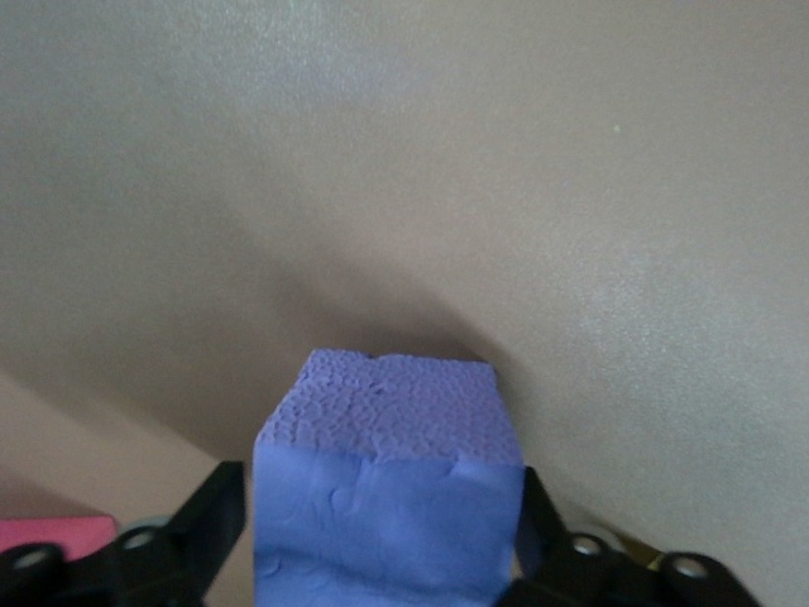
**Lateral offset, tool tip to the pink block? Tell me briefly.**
4.1in left or so.

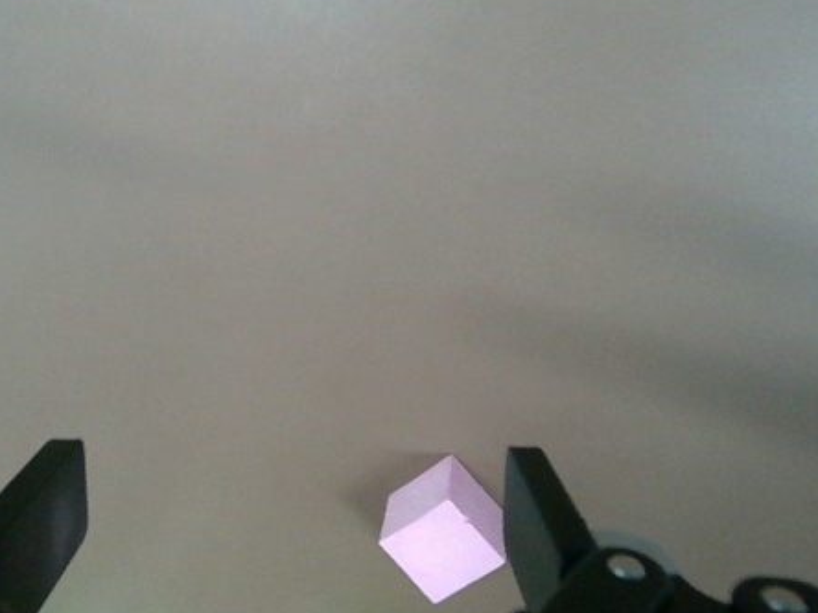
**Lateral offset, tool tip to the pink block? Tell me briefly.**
3.1in right or so.

